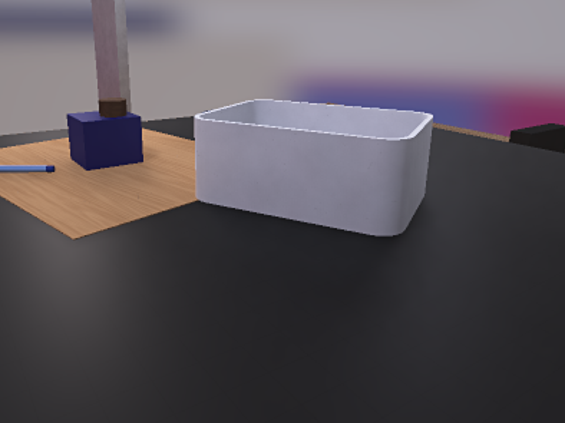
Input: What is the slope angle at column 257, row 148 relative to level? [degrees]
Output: around 90°
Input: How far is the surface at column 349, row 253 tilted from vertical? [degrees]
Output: around 90°
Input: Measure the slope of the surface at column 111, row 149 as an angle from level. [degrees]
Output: around 90°
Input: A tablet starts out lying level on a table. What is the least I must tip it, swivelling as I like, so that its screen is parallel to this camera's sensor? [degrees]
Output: around 69°
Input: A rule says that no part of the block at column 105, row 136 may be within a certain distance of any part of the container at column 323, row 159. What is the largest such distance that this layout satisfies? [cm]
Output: around 13 centimetres
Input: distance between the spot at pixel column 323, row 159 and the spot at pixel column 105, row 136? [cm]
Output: around 30 centimetres
